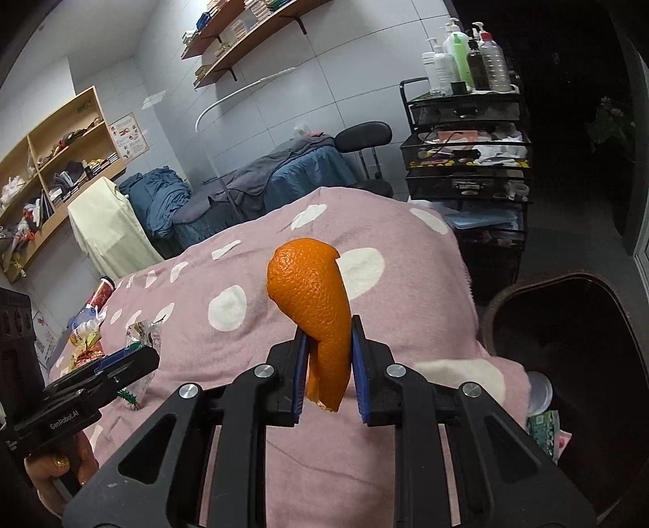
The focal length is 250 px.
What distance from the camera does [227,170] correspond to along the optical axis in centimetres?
209.1

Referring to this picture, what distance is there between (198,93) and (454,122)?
2.113 meters

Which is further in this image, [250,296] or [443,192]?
[443,192]

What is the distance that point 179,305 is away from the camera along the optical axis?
0.397 m

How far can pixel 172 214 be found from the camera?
164.3 cm

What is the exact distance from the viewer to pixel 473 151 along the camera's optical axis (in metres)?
0.451

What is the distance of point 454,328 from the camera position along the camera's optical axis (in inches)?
7.59

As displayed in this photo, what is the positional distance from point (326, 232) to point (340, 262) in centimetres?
7.0

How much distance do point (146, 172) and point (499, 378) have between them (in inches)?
129.61

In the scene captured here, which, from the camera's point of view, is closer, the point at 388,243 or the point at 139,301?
the point at 388,243

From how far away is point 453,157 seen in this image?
0.499m

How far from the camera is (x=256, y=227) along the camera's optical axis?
489mm

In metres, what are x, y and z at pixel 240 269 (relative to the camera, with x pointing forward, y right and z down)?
(0.376, -0.140, 0.010)

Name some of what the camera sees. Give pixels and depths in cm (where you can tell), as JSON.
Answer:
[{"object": "wrapper", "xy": [143, 332], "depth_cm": 13.7}, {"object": "bottle", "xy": [87, 328]}, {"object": "dark bin", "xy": [567, 336]}]

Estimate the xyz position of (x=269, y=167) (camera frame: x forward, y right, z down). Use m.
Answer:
(0.978, -0.251, -0.401)

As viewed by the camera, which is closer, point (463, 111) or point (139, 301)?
point (463, 111)

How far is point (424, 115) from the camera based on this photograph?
1.963 feet

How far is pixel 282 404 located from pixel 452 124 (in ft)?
2.339
